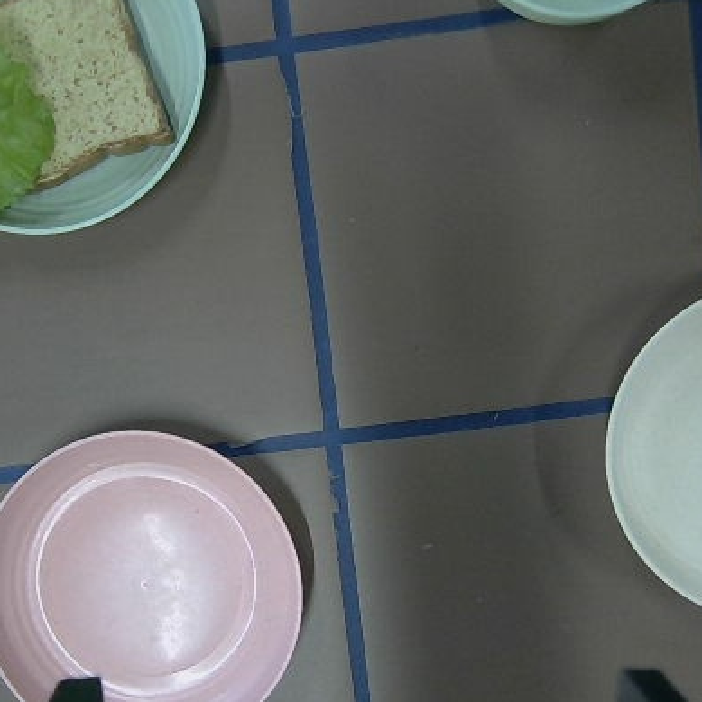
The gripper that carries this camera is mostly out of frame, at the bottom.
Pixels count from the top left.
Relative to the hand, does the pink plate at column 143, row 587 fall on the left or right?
Going by the photo, left.
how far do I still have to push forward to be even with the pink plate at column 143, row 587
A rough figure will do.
Close to 36 centimetres.
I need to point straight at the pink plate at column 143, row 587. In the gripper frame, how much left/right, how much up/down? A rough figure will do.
The gripper should go 11 centimetres to the left and 11 centimetres down.
